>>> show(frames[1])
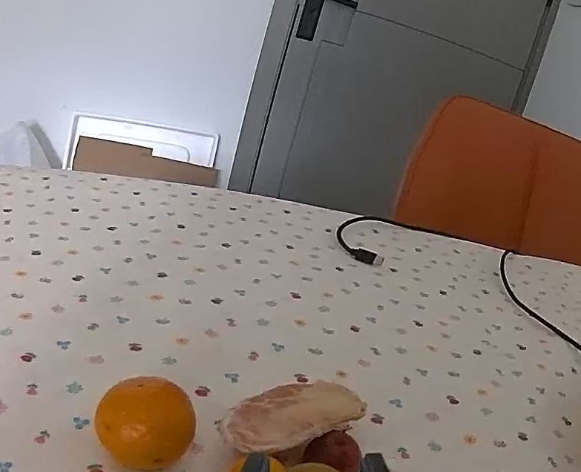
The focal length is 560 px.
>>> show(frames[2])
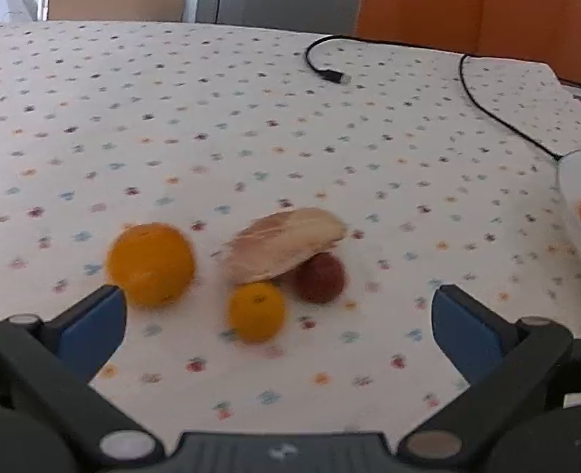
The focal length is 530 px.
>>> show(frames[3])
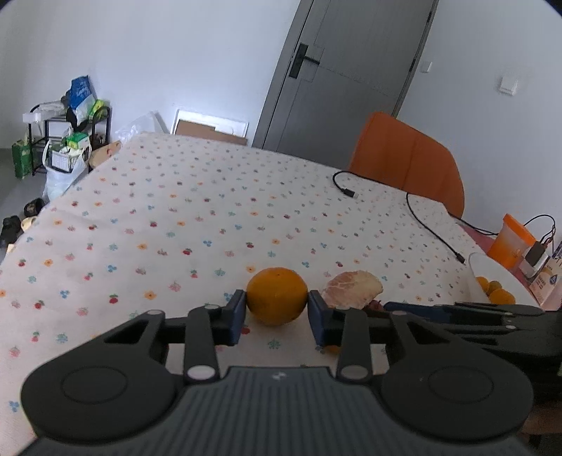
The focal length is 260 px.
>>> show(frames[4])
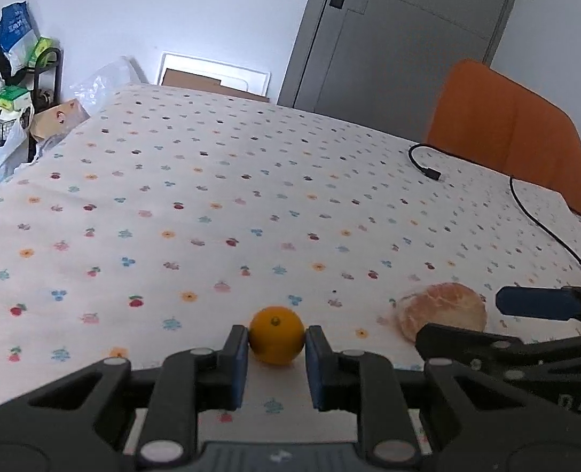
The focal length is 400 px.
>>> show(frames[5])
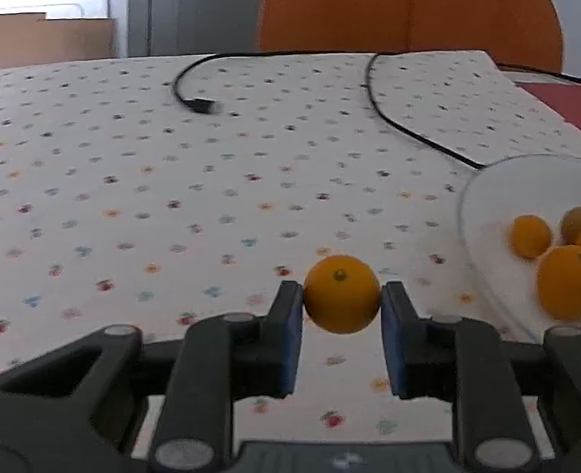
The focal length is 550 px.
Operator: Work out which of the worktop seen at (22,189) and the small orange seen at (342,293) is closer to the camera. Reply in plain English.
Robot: Of the worktop seen at (22,189) and the small orange seen at (342,293), nearest the camera position is the small orange.
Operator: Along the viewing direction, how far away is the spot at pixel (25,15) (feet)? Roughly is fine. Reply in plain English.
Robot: The distance from the camera to the spot at pixel (25,15) is 4 feet.
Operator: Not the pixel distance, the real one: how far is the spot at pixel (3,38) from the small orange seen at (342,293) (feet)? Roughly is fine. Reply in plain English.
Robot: The segment joining the spot at pixel (3,38) and the small orange seen at (342,293) has a length of 5 feet.
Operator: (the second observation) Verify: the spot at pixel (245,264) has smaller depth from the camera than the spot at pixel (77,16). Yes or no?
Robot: yes
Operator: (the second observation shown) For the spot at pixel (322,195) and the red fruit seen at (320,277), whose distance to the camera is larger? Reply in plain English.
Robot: Comparing the red fruit seen at (320,277) and the spot at pixel (322,195), the more distant object is the spot at pixel (322,195).
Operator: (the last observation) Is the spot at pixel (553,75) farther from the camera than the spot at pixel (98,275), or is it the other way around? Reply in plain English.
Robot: Seen from the camera, of the spot at pixel (553,75) and the spot at pixel (98,275) the further one is the spot at pixel (553,75).
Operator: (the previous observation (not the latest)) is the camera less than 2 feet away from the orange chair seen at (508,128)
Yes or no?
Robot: no
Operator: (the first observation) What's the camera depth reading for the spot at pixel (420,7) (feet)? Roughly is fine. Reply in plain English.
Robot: The estimated depth of the spot at pixel (420,7) from the camera is 5 feet.
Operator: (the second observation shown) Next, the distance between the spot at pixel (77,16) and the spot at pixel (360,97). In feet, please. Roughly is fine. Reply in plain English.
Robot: Measured in 3D, the distance from the spot at pixel (77,16) to the spot at pixel (360,97) is 5 feet.
